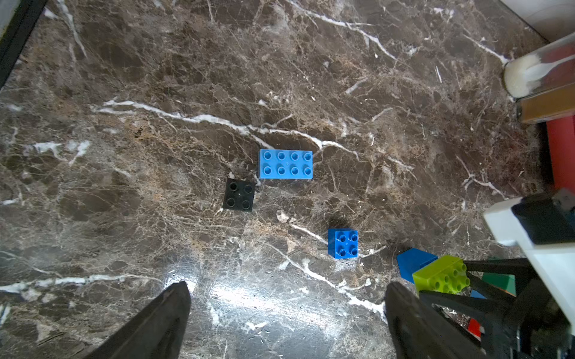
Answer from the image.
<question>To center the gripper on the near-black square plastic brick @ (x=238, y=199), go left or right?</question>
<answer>The near-black square plastic brick @ (x=238, y=199)? left.</answer>
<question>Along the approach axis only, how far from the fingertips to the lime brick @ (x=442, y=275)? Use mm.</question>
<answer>Roughly 96 mm.</answer>
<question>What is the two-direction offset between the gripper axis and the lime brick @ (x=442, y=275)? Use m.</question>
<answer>The alignment correction needed for the lime brick @ (x=442, y=275) in the tool frame is 0.180 m to the right and 0.108 m down.</answer>
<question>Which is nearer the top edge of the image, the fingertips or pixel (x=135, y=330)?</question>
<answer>The fingertips are closer to the top edge than pixel (x=135, y=330).</answer>
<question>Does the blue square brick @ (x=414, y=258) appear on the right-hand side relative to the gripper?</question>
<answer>Yes</answer>
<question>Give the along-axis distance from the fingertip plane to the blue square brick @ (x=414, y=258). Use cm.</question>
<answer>Around 13.7 cm forward.</answer>
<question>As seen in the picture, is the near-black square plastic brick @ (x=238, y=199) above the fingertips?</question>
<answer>Yes.</answer>
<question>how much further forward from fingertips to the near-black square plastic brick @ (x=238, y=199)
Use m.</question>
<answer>It's 0.125 m.</answer>
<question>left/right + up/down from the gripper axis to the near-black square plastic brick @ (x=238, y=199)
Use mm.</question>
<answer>It's 50 mm to the left and 30 mm down in the gripper's frame.</answer>
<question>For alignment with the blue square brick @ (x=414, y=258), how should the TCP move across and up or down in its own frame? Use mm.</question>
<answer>To center the blue square brick @ (x=414, y=258) on the tool axis, the gripper moves 177 mm to the right and 126 mm down.</answer>
